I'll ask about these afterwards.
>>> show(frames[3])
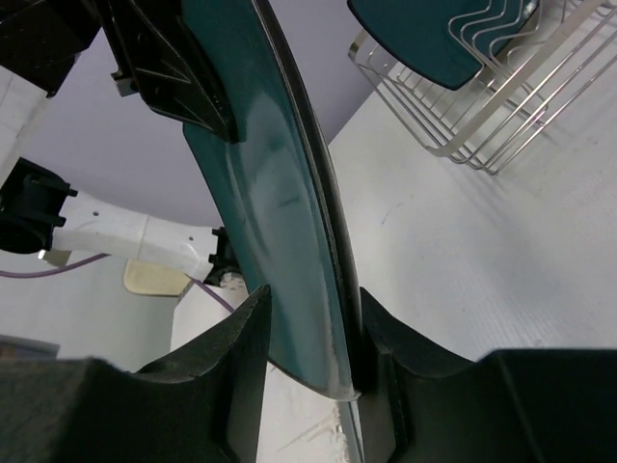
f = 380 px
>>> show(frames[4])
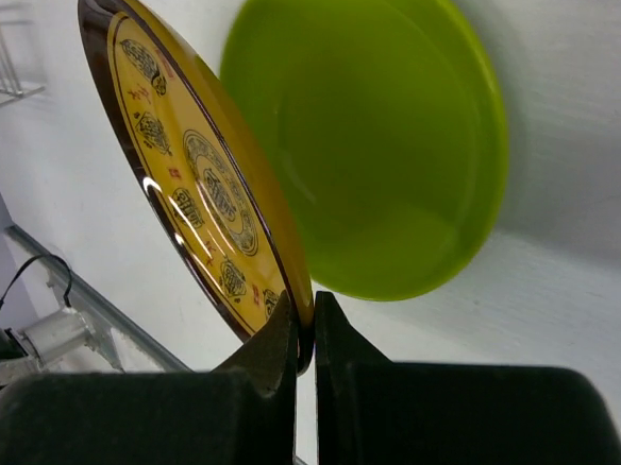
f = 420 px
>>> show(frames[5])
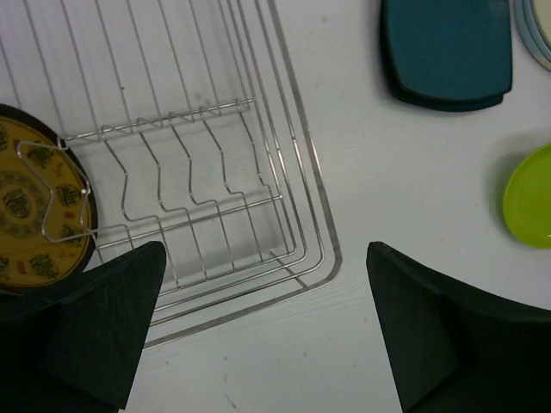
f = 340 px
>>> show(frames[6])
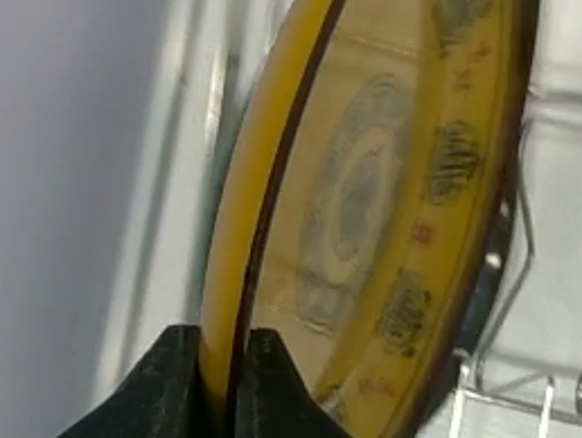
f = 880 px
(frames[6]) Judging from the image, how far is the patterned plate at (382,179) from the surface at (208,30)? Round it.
approx 21 centimetres
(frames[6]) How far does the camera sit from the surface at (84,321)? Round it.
About 41 centimetres from the camera.
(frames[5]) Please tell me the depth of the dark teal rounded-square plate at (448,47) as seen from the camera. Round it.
Roughly 41 centimetres from the viewpoint.
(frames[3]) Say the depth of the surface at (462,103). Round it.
The depth is 48 centimetres.
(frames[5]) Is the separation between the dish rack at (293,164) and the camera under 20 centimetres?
no
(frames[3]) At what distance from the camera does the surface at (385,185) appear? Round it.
Estimated at 55 centimetres.
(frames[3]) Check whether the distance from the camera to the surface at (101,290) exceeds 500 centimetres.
no
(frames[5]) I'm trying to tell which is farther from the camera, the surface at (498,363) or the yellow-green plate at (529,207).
Farther: the yellow-green plate at (529,207)
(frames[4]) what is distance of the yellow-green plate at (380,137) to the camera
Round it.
Roughly 18 centimetres.
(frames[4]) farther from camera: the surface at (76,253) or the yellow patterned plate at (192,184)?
The surface at (76,253) is deeper.
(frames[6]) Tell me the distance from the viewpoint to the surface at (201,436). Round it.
12 centimetres.
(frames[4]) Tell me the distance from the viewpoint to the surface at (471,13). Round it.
Close to 14 centimetres.
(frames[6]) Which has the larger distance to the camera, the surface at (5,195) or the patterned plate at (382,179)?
The surface at (5,195), I'd say.
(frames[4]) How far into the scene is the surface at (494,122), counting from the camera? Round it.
It's 14 centimetres away.
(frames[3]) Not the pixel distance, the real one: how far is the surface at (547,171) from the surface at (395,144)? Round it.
My estimate is 24 centimetres.
